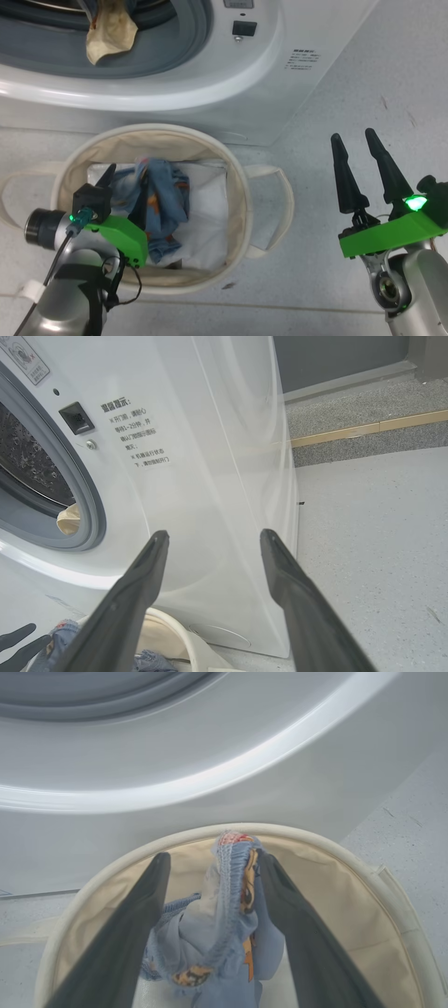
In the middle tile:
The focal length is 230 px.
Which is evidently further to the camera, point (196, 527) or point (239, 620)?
point (239, 620)

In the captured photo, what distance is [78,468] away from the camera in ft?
0.734

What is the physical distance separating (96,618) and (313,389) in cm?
112.2

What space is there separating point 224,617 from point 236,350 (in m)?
0.335

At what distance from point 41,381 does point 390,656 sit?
0.594 meters

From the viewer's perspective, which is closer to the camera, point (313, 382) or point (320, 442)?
point (320, 442)

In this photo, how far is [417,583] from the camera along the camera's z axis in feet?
1.505

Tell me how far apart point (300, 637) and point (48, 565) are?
1.709ft

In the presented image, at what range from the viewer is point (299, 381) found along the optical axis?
0.988 m

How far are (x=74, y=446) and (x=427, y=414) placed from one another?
2.942 feet

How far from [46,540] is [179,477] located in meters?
0.343

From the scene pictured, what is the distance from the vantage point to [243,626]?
0.337 metres

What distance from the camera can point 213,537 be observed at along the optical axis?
20.9 cm

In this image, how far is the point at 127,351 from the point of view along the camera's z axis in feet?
0.394

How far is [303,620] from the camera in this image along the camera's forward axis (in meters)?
0.067

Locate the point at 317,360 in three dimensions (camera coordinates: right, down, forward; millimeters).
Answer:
(379, -580, 923)

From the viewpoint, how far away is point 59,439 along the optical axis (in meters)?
0.204

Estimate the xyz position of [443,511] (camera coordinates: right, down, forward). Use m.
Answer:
(0.535, 0.018, 0.558)

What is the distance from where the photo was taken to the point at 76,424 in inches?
7.23

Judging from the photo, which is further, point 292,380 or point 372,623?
point 292,380

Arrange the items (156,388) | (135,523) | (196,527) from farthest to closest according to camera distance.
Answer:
(135,523), (196,527), (156,388)

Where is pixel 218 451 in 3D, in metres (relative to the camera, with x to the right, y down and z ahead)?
(-0.004, -0.041, 0.181)

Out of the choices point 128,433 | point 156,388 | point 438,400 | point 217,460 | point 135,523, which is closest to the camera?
point 156,388
